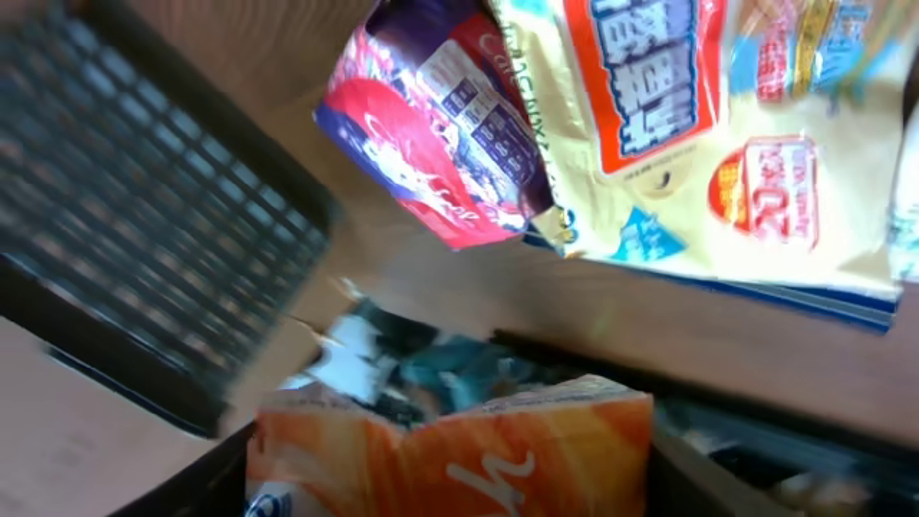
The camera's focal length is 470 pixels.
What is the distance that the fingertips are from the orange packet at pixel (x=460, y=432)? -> I'd put it at 0.023 meters.
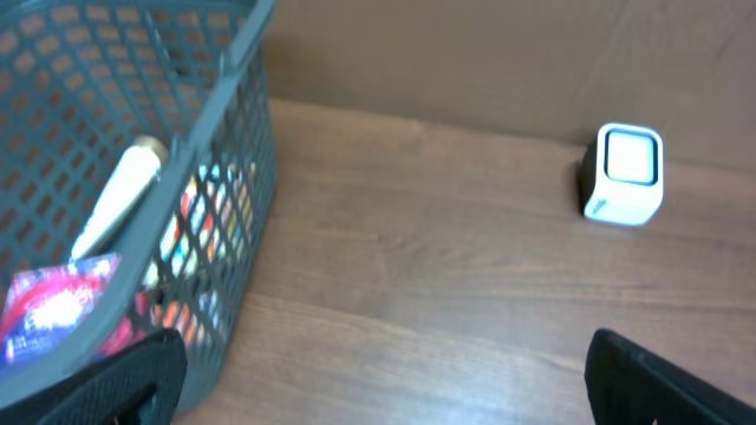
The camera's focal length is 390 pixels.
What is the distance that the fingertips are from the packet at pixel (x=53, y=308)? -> I'd put it at 0.432 meters.
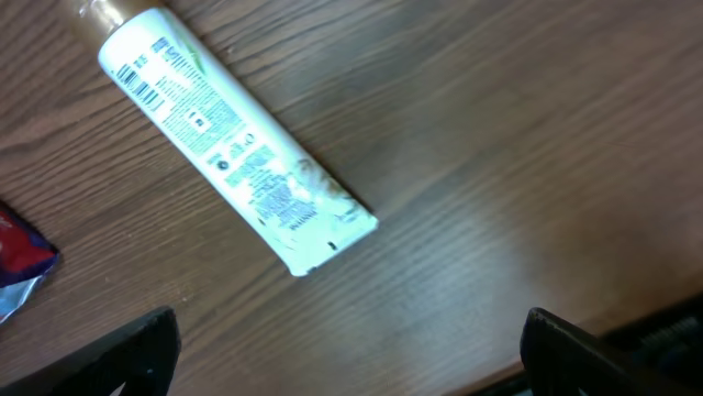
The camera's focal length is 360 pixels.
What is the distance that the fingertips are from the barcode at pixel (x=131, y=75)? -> I'd put it at 0.179 meters.
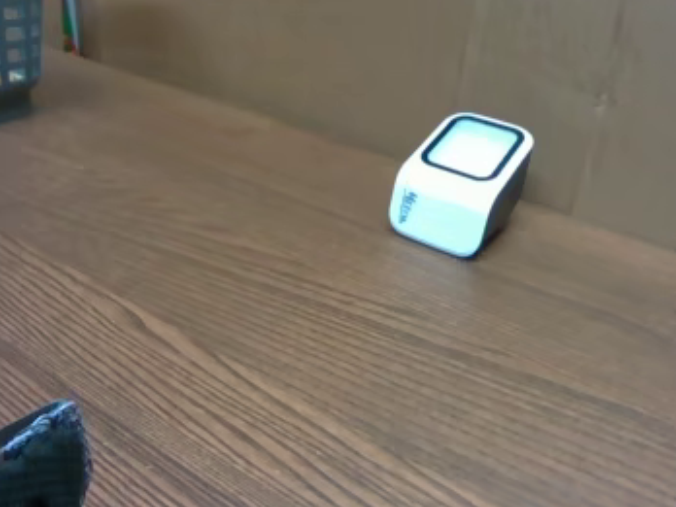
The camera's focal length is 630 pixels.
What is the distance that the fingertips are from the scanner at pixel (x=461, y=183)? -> I'd put it at 0.439 meters.
